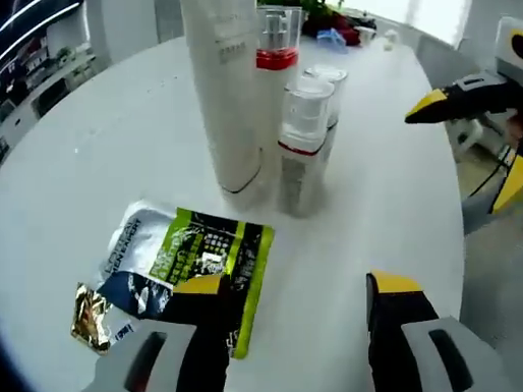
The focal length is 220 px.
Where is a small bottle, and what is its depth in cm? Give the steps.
Location: (303, 131)
Edge pixels: (277, 143), (322, 149)
Apparent size = √((322 − 277)² + (149 − 143)²) = 45 px
Actual size ≈ 2.9 cm
Distance = focal length × actual size ÷ apparent size = 220 × 2.9 ÷ 45 = 14.2 cm
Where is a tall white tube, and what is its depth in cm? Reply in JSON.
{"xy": [226, 113], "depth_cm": 11.9}
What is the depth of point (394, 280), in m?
0.091
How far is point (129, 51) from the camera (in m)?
1.579
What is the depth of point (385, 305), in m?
0.074
